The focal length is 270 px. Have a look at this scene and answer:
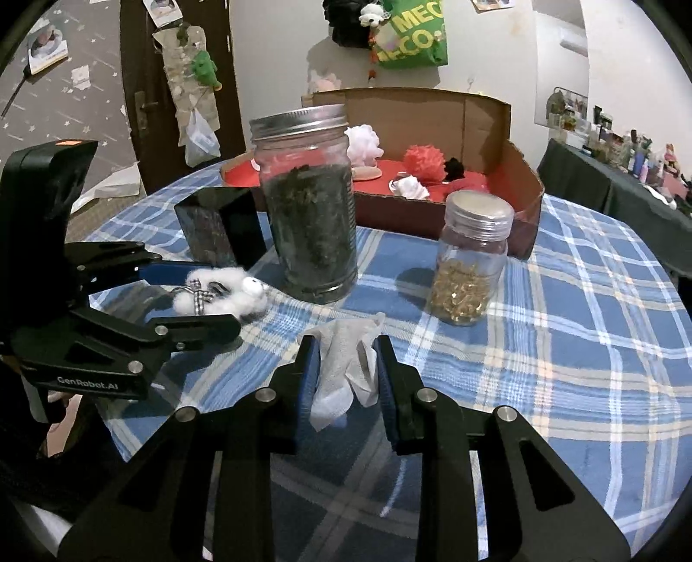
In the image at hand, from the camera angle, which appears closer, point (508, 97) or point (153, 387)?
point (153, 387)

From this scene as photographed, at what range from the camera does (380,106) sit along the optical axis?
398 millimetres

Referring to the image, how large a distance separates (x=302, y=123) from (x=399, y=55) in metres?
1.140

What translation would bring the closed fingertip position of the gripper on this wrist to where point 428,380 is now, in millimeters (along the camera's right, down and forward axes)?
(45, 21, 3)

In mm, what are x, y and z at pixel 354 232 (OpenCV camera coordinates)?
(7, -29, 174)

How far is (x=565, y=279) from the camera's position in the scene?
0.183 metres

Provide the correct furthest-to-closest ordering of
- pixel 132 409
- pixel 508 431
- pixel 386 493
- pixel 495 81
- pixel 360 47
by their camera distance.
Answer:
pixel 360 47
pixel 495 81
pixel 132 409
pixel 386 493
pixel 508 431

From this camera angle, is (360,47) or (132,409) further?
(360,47)

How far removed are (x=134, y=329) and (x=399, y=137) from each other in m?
0.466

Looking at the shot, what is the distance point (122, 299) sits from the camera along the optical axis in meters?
0.198

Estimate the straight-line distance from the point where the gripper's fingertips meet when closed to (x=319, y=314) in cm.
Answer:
5.0

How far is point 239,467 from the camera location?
4.7 centimetres

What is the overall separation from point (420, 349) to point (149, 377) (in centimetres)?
14.3

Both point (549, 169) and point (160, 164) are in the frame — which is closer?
point (549, 169)

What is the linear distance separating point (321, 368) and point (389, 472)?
0.059 metres

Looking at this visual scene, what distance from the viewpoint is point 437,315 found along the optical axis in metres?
0.168

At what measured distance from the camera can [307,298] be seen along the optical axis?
0.609 feet

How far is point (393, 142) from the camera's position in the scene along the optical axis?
1.416 feet

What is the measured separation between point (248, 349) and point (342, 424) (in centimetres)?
7.7

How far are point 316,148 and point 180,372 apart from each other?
6.21 inches

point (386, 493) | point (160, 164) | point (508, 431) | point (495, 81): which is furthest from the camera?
point (160, 164)

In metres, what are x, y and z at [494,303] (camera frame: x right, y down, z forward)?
(0.110, 0.020, 0.171)

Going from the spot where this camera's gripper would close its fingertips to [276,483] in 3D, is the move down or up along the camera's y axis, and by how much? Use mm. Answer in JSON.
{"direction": "down", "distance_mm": 60}

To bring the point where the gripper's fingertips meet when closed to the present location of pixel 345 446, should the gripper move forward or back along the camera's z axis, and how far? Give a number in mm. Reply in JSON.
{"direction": "back", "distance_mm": 22}

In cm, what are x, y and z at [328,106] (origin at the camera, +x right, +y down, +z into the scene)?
(-0.8, -8.4, 11.4)

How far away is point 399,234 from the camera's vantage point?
240 millimetres

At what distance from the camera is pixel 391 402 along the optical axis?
0.078m
